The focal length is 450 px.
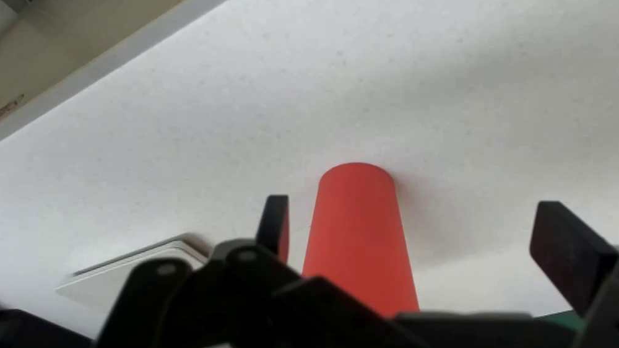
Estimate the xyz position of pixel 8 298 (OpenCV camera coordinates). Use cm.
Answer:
(-36.7, 15.2, 57.4)

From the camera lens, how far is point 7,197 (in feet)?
1.334

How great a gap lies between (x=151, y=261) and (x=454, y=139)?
0.251 metres

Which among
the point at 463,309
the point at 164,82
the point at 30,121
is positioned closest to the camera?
the point at 164,82

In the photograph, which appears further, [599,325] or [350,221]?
[350,221]

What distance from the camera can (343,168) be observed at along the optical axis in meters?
0.337

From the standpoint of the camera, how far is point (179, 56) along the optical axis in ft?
0.914

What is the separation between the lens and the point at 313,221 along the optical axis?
0.320 metres

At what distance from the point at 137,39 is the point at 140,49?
0.017 meters

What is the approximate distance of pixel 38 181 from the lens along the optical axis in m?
0.384

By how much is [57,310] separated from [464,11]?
1.951 feet

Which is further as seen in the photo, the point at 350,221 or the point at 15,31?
the point at 15,31

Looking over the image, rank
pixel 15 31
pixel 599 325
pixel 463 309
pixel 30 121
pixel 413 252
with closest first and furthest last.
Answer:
pixel 599 325 → pixel 30 121 → pixel 413 252 → pixel 463 309 → pixel 15 31

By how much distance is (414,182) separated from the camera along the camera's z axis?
0.351m

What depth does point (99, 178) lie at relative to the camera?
1.232 ft

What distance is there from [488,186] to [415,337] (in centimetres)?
29.6

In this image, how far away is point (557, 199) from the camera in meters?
0.353

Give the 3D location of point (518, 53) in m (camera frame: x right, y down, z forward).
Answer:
(0.122, -0.070, 0.259)

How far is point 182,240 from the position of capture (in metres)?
0.440

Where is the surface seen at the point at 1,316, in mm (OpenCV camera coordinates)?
(-391, 181, 598)

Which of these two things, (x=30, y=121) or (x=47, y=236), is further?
(x=47, y=236)

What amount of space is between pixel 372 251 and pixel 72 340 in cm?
55.6

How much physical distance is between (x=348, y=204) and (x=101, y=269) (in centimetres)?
29.0
